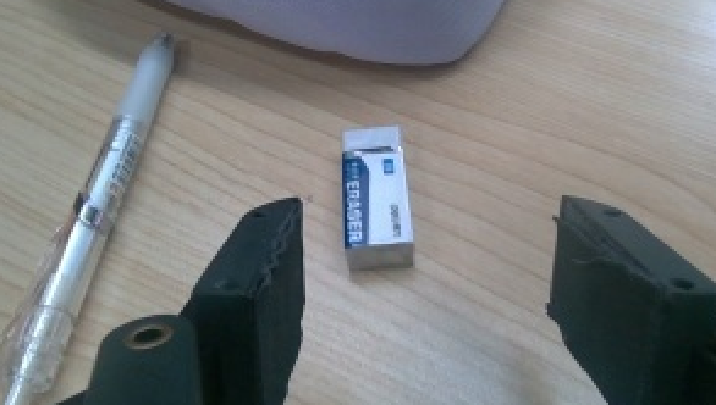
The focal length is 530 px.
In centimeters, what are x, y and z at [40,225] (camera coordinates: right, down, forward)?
(-9.5, 0.7, 16.4)

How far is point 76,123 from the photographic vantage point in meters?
0.192

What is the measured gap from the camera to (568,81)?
0.181 m

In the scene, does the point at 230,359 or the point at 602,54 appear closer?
the point at 230,359

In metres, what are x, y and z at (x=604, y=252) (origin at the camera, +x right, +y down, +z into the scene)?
(0.038, 0.008, 0.080)

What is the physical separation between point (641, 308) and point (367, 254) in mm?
77

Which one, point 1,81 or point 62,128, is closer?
point 62,128

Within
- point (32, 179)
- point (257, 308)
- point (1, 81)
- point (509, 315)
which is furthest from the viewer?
point (1, 81)

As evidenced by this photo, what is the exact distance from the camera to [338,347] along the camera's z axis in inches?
5.12

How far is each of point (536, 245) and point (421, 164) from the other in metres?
0.043

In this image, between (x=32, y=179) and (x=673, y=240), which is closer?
(x=673, y=240)

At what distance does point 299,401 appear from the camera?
123 millimetres

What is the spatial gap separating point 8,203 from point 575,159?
0.177m

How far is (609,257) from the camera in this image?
0.255 feet

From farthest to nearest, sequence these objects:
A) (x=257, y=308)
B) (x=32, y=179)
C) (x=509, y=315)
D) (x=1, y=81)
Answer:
(x=1, y=81)
(x=32, y=179)
(x=509, y=315)
(x=257, y=308)

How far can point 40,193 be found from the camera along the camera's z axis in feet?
0.564

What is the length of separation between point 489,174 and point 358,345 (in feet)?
0.216

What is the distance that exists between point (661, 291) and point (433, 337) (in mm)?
70

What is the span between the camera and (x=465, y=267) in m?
0.141

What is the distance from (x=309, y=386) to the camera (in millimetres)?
125

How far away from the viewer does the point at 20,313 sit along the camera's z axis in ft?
0.442

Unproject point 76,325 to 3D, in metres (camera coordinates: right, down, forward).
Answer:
(-0.073, 0.032, 0.141)

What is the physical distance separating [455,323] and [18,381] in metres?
0.103
